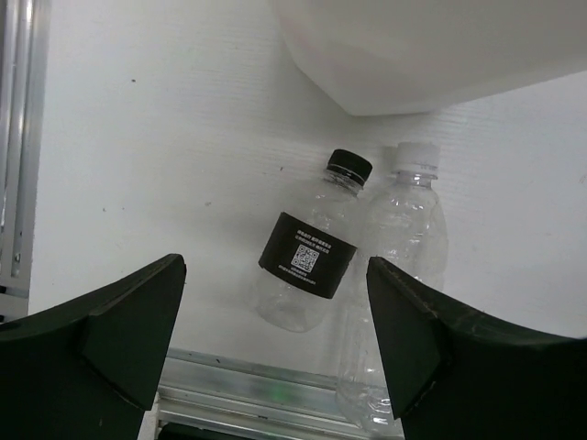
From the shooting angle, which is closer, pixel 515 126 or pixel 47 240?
pixel 515 126

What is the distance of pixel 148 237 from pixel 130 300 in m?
0.224

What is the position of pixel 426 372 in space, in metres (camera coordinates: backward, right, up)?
(-0.084, 0.033, -0.035)

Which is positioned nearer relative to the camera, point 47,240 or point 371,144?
point 371,144

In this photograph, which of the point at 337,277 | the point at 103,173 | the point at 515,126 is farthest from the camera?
the point at 103,173

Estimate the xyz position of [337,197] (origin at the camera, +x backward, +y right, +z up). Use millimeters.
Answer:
(-267, 38, 19)

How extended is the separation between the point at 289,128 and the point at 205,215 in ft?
0.330

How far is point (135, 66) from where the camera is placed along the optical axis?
29.7 centimetres

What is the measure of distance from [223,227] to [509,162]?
0.238 meters

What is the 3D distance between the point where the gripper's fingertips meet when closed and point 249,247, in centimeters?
15.9

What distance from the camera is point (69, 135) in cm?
30.7

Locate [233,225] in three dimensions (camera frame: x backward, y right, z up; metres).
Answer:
(-0.305, -0.045, -0.002)

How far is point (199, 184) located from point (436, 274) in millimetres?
211

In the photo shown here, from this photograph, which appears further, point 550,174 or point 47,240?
point 47,240

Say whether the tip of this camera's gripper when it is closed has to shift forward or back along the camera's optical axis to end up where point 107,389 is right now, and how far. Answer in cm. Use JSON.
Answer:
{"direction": "back", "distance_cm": 6.1}

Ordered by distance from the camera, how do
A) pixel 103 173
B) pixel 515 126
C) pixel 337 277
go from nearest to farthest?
pixel 337 277 → pixel 515 126 → pixel 103 173

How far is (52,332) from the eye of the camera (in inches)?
2.78

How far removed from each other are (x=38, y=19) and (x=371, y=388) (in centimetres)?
42.4

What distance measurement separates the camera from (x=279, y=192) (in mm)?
299

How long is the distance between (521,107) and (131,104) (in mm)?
315

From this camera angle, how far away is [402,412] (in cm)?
10.2

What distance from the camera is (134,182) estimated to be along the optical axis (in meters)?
0.307

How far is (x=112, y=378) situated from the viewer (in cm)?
9.1

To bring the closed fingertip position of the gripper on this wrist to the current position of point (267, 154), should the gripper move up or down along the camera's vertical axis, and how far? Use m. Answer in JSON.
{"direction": "up", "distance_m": 0.073}

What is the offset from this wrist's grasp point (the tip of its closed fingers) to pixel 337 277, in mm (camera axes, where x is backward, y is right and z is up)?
(-103, 41, -21)

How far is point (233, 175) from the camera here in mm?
300

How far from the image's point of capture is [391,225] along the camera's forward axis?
0.961ft
